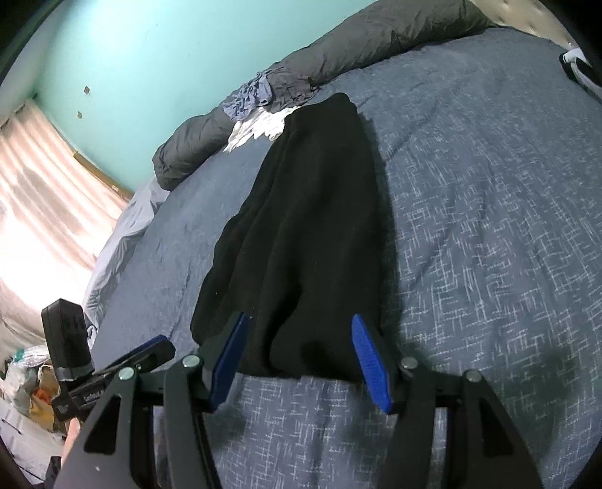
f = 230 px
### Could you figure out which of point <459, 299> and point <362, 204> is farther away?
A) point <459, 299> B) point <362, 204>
B) point <362, 204>

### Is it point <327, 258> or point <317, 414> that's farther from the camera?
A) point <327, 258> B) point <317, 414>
A) point <327, 258>

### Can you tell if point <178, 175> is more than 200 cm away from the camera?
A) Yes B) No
B) No

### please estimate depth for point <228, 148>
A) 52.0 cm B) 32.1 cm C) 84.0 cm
C) 84.0 cm

